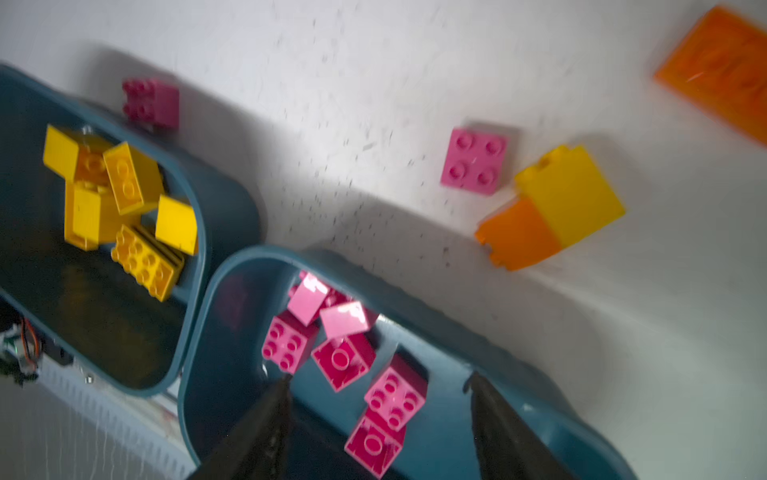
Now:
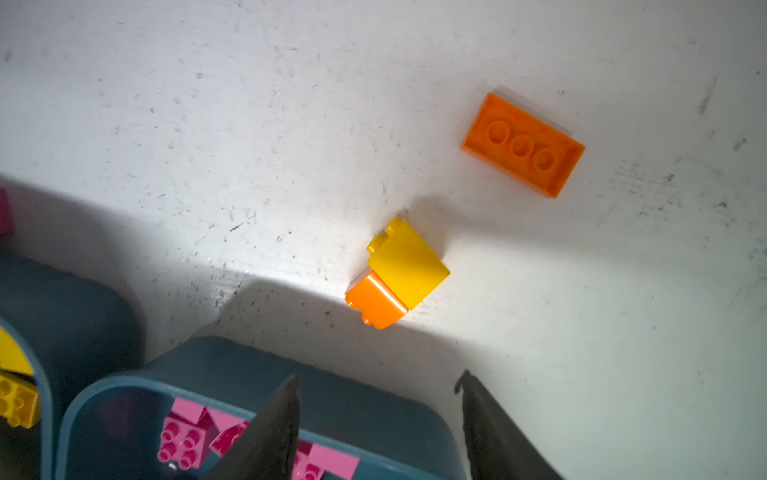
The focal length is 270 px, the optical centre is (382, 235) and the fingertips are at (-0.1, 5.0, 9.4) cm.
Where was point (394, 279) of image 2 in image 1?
[553, 210]
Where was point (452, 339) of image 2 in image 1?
[589, 307]
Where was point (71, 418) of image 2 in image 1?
[218, 279]
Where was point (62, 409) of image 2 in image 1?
[210, 272]
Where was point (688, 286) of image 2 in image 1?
out of view
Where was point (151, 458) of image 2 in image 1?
[254, 353]
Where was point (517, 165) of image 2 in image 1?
[735, 98]
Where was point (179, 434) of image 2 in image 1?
[284, 335]
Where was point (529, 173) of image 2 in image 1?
[751, 110]
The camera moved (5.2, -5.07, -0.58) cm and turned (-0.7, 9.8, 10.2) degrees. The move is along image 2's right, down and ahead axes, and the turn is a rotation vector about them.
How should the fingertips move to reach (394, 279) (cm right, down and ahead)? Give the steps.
Match in image 1: (553, 210)
Lens distortion: small
Corrected for the turn = (553, 210) rotated by (0.7, -9.8, -10.2) degrees = (488, 185)
Disparity in x = 488 − 394 = 94 px
Pixels from centre = 488 − 382 = 106 px
Depth = (focal length × move right − pixels from centre × move ahead) / disparity = (270 × 5.2 − 106 × (-0.58)) / 94 = (1404 − (-61.48)) / 94 = 1465.48 / 94 = 15.6 cm
Right of the camera = (x − centre x) × depth / focal length = (394 − 382) × 15.6 / 270 = 0.7 cm
Down from the camera = (y − centre y) × depth / focal length = (279 − 235) × 15.6 / 270 = 2.5 cm
Offset = (right, down, depth) − fingertips = (0.7, 2.5, 15.6) − (-0.1, 5.0, 9.4) = (0.8, -2.5, 6.2) cm
Between the fingers? no
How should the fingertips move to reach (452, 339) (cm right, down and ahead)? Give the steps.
Match in image 1: (589, 307)
Lens distortion: small
Corrected for the turn = (589, 307) rotated by (0.7, -9.8, -10.2) degrees = (531, 266)
Disparity in x = 531 − 452 = 79 px
Pixels from centre = 531 − 382 = 149 px
Depth = (focal length × move right − pixels from centre × move ahead) / disparity = (270 × 5.2 − 149 × (-0.58)) / 79 = (1404 − (-86.42)) / 79 = 1490.42 / 79 = 18.9 cm
Right of the camera ≈ 4.9 cm
Down from the camera ≈ 6.8 cm
Offset = (right, down, depth) − fingertips = (4.9, 6.8, 18.9) − (-0.1, 5.0, 9.4) = (5.0, 1.8, 9.5) cm
Between the fingers? no
